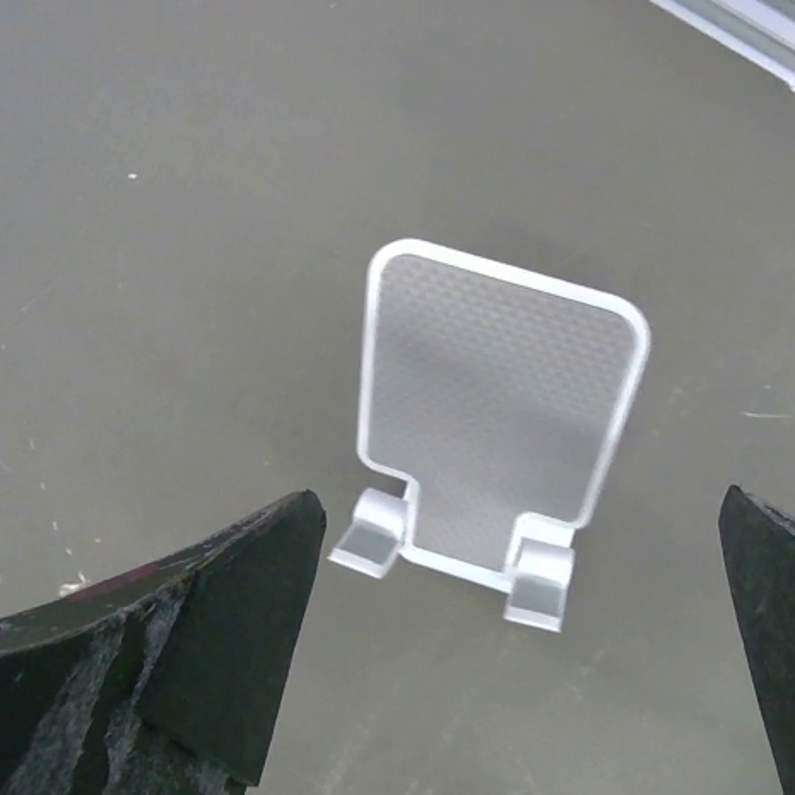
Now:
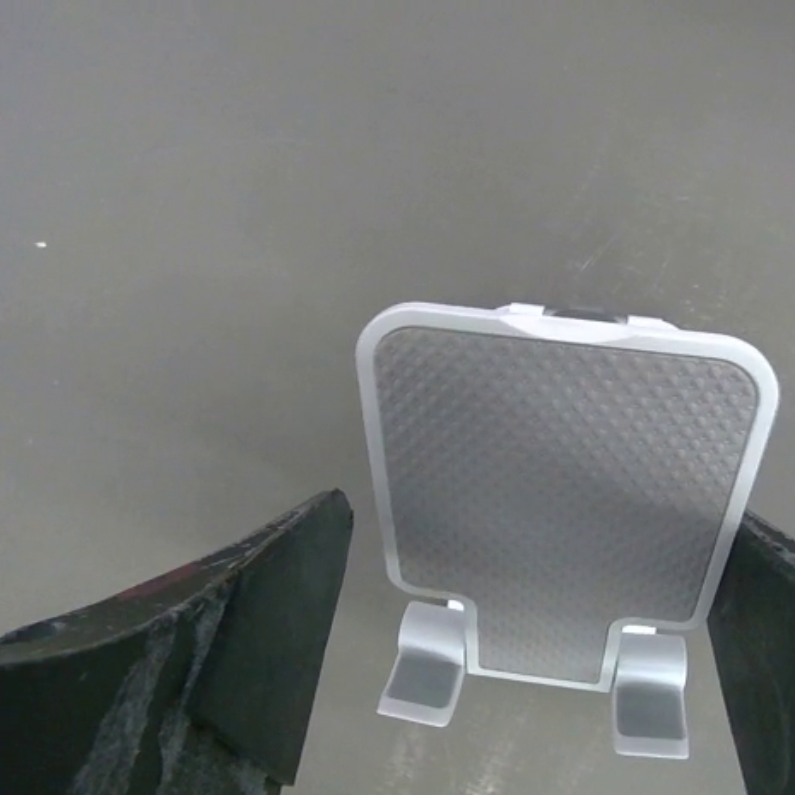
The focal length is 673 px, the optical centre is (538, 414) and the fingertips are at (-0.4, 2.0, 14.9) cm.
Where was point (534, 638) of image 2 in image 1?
[458, 520]
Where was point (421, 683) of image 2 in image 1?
[367, 545]
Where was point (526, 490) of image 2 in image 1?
[469, 393]
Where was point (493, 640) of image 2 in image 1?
[427, 519]
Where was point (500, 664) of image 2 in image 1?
[429, 540]
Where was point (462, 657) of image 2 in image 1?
[401, 534]
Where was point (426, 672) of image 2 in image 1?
[372, 540]
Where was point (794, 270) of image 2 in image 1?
[727, 298]
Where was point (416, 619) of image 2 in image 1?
[371, 500]
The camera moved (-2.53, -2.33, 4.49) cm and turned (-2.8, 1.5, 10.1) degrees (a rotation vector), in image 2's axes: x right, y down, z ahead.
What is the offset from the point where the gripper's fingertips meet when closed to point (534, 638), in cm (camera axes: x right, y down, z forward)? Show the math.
Match in image 1: (458, 520)
Lens distortion: small
Without the rotation = (458, 520) rotated by (2.8, -1.5, -10.1) degrees = (458, 501)
Shift in y = 501 - 638 = -137 px
Pixels from centre = 501 - 414 = 87 px
Depth = (focal length * move down - pixels from centre * move ahead) / shift = (673 * (-2.33) - 87 * 4.49) / (-137) = (-1568.09 - 390.63) / (-137) = -1958.72 / (-137) = 14.3 cm
Right of the camera = (x - centre x) * depth / focal length = (534 - 538) * 14.3 / 673 = -0.1 cm
Down from the camera = (y - centre y) * depth / focal length = (638 - 414) * 14.3 / 673 = 4.8 cm
From the fingertips = (right, down, depth) - fingertips = (-0.1, 4.8, 14.3) - (-0.4, 2.0, 14.9) = (0.3, 2.8, -0.6) cm
Between the fingers? maybe
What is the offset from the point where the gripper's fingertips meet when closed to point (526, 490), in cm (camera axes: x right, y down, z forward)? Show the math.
Match in image 1: (469, 393)
Lens distortion: small
Without the rotation = (469, 393) rotated by (2.8, -1.5, -10.1) degrees = (446, 374)
Shift in y = 374 - 490 = -116 px
Pixels from centre = 374 - 414 = -40 px
Depth = (focal length * move down - pixels from centre * move ahead) / shift = (673 * (-2.33) - (-40) * 4.49) / (-116) = (-1568.09 - (-179.6)) / (-116) = -1388.49 / (-116) = 12.0 cm
Right of the camera = (x - centre x) * depth / focal length = (526 - 538) * 12.0 / 673 = -0.2 cm
Down from the camera = (y - centre y) * depth / focal length = (490 - 414) * 12.0 / 673 = 1.4 cm
From the fingertips = (right, down, depth) - fingertips = (-0.2, 1.4, 12.0) - (-0.4, 2.0, 14.9) = (0.2, -0.6, -2.9) cm
Between the fingers? no
